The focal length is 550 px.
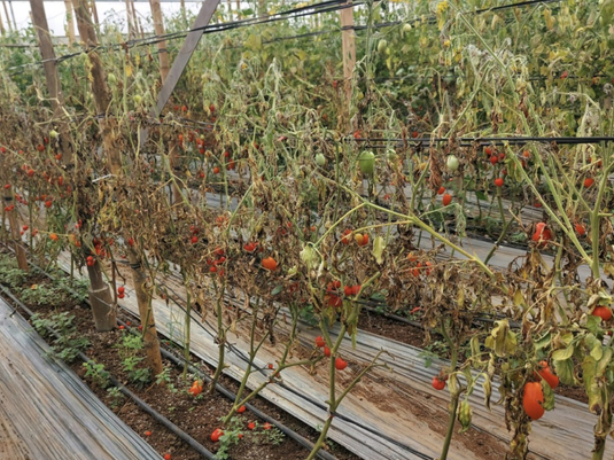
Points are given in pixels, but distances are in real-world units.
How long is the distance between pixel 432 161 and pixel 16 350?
2332mm

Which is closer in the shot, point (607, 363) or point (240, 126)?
point (607, 363)

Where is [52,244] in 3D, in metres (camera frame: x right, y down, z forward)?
(-1.35, 0.08, 2.95)

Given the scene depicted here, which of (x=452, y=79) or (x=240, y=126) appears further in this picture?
(x=452, y=79)

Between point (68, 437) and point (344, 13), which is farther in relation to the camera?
point (344, 13)

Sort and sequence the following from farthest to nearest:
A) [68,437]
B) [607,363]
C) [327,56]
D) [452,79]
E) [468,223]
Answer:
[327,56] → [468,223] → [452,79] → [68,437] → [607,363]

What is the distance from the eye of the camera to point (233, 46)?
463 cm

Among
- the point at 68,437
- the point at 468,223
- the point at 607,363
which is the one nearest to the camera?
the point at 607,363

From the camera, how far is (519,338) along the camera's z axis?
1219 millimetres

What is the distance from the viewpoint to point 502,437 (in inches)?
74.0

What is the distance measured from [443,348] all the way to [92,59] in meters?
1.85

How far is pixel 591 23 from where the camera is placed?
7.63 ft

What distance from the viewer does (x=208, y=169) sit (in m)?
3.07

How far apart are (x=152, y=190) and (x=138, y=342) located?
766 mm

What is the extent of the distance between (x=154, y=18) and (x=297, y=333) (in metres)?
3.09

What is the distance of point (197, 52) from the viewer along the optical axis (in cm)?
488

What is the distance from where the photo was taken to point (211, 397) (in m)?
2.27

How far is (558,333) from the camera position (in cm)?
95

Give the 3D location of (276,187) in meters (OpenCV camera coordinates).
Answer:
(-0.09, -0.13, 1.66)

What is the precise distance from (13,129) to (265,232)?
247 centimetres

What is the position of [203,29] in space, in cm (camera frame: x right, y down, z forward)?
(-42, -83, 228)

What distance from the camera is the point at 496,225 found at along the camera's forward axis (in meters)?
3.46

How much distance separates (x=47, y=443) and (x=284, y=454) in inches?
35.1
